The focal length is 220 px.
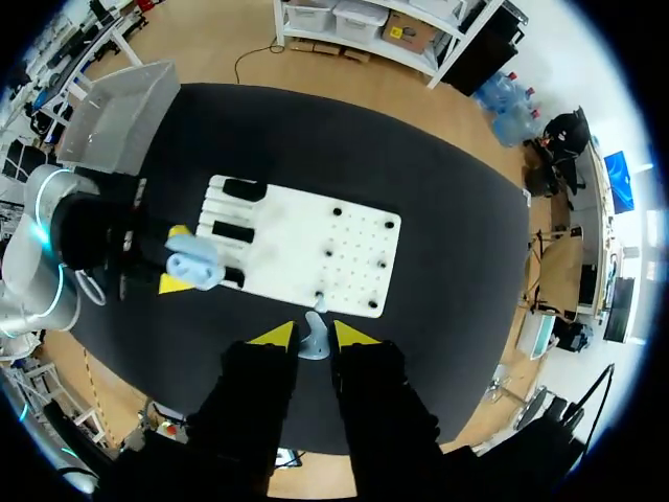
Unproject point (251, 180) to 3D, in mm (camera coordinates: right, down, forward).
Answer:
(-105, -96, 312)

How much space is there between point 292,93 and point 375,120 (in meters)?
0.155

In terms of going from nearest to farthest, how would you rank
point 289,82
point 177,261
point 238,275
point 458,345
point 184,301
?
point 177,261, point 238,275, point 184,301, point 458,345, point 289,82

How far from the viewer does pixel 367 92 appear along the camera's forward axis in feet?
3.712

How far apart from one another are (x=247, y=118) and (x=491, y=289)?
1.812ft

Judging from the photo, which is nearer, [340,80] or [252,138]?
[252,138]

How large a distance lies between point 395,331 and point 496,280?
0.796 ft

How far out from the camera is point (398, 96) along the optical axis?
114.5 cm

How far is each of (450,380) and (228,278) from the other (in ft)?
1.458

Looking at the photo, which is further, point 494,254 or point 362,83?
point 362,83

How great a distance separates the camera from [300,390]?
1.000 feet

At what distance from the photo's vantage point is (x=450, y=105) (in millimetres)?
1172

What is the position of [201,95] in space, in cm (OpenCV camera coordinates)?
(-23.2, -28.7, 30.9)

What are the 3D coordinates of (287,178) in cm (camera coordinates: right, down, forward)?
(-4.9, -9.7, 31.6)

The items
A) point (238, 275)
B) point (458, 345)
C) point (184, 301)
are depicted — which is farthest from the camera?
point (458, 345)

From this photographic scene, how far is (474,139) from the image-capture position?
1.171 metres

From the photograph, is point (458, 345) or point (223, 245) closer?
point (223, 245)

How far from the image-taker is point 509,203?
34.9 cm

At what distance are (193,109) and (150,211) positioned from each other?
0.206 m

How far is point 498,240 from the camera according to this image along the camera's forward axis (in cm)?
34.2

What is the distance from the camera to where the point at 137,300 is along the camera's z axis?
28.5 cm

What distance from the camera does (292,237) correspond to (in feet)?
1.005

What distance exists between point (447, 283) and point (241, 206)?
1.154 feet
